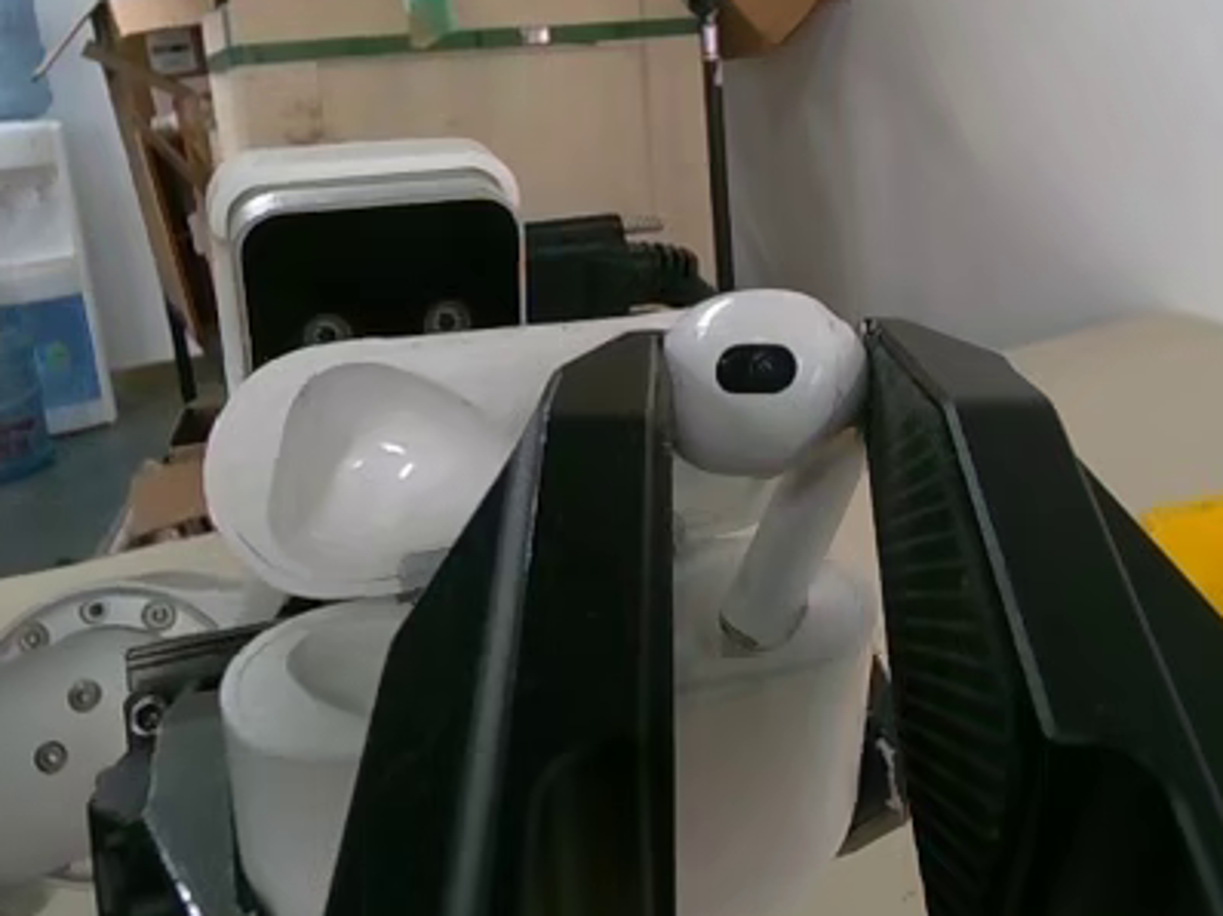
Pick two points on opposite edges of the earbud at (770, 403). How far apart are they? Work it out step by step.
True size ≈ 1.5 cm
Edges: (757, 290), (779, 473)
Size in pixels = sqrt((779 - 757)^2 + (473 - 290)^2) = 184 px
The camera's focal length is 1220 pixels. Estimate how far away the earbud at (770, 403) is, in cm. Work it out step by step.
Depth = focal length * true size / size in pixels = 1220 * 1.5 / 184 = 9.9 cm
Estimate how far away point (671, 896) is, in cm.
6.4
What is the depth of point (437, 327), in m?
0.193
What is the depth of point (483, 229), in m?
0.192
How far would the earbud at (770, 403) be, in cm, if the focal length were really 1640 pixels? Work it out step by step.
Depth = focal length * true size / size in pixels = 1640 * 1.5 / 184 = 13.4 cm
